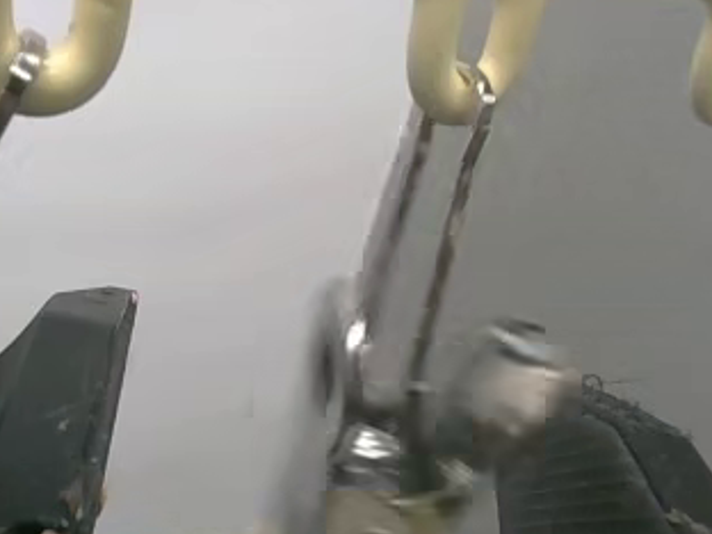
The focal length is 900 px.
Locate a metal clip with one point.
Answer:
(402,423)

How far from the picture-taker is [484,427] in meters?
0.096

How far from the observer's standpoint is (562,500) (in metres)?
0.086

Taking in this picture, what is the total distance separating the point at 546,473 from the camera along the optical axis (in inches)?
3.49

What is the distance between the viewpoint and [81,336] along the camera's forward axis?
3.16 inches

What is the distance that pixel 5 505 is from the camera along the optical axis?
62 mm

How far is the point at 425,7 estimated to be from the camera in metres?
0.115

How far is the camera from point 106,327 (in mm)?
82

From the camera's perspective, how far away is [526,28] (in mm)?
126

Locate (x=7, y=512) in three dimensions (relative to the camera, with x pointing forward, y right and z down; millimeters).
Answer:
(62, -25, 18)
